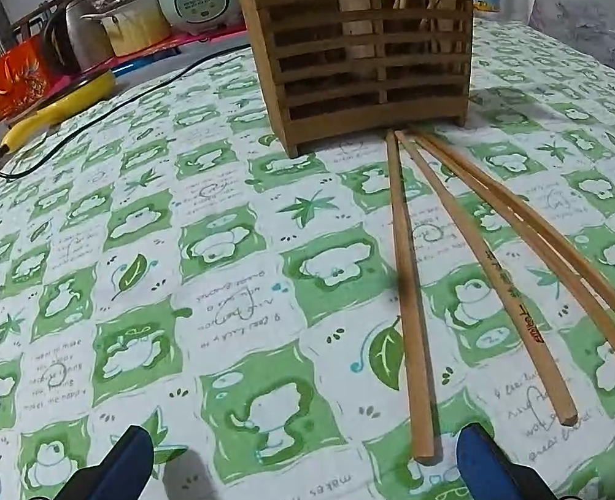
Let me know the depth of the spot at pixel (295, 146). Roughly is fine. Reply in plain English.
Estimated at 0.24 meters.
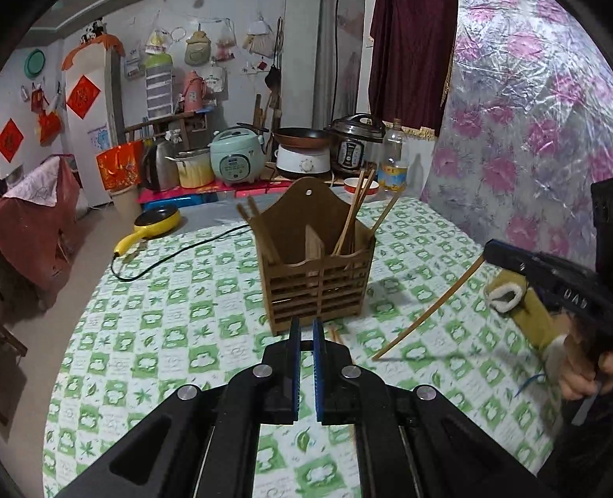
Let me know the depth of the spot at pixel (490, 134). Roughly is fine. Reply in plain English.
Estimated at 0.49 meters.
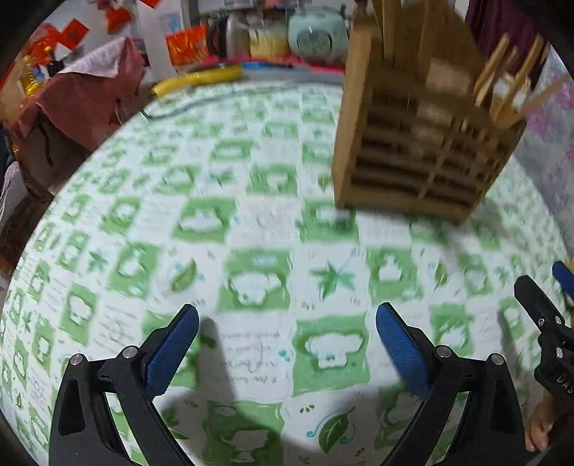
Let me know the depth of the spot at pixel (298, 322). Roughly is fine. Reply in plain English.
Estimated at 0.12 meters.
